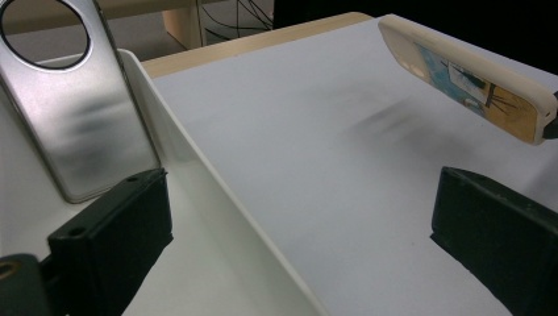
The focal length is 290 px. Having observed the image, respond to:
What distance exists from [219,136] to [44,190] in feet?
0.511

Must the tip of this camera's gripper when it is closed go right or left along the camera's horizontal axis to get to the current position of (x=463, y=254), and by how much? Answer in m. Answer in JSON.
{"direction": "right", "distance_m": 0.045}

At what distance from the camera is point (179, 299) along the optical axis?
191 mm

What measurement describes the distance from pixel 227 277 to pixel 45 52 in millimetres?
2280

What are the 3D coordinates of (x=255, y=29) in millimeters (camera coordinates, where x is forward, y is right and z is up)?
(2097, -168, 947)

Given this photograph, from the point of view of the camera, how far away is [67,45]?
1.872m

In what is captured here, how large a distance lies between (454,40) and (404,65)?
0.323m

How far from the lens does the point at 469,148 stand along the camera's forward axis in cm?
32.3

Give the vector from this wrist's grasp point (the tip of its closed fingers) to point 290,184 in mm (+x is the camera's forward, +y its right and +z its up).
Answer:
(155, 1, -18)

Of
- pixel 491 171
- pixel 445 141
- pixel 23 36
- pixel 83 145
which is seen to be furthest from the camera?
pixel 23 36

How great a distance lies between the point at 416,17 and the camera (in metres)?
1.099

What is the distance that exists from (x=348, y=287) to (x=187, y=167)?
0.142m

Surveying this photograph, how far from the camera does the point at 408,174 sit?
0.944 ft

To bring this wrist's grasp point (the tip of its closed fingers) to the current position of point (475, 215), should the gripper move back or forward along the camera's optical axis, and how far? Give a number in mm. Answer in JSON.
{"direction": "back", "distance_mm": 36}

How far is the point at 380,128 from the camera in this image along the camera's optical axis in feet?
1.109

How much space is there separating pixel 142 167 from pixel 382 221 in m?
0.219

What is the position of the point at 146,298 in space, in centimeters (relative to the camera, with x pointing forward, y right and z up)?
(19.0, -8.8, -9.4)

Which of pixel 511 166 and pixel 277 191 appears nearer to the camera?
pixel 277 191

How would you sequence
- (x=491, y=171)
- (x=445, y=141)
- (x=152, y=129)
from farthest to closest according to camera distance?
(x=445, y=141), (x=491, y=171), (x=152, y=129)

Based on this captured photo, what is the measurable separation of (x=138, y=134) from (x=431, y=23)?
1.171 meters

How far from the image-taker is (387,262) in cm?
21.9

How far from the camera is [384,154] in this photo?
1.006 feet

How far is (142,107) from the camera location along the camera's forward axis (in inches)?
10.20

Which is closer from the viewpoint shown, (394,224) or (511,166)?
(394,224)

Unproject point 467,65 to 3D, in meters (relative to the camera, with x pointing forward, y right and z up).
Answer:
(0.217, 0.145, 0.071)

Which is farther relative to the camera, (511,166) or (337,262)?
(511,166)

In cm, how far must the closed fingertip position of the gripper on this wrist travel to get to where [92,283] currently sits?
7.5
